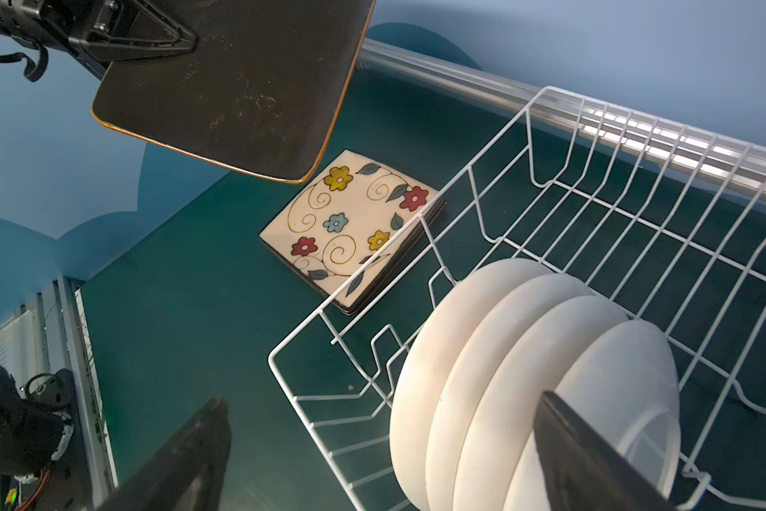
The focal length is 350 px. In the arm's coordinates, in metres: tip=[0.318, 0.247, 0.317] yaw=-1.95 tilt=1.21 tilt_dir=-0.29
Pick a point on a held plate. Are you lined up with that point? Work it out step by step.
Held plate: pixel (244, 49)
Going straight down, the gripper lands at: (436, 498)
Error right in the image ≈ -0.106 m
Error up in the image ≈ 0.250 m
Image right, in the arm's axes = (cos(yaw), sin(yaw)) = (cos(-1.95), sin(-1.95)) = (-0.370, -0.929)
Image up, in the arm's axes = (-sin(yaw), cos(yaw)) = (0.929, -0.370)
Move = error right · image right + error up · image up = -0.106 · (-0.370, -0.929) + 0.250 · (0.929, -0.370) = (0.271, 0.006) m
Goal = tip + move = (0.318, 0.247) + (0.271, 0.006) = (0.589, 0.253) m
Length of the move = √(0.271² + 0.006²) = 0.271 m
Lined up (within 0.02 m)? 0.271 ≥ 0.02, so no
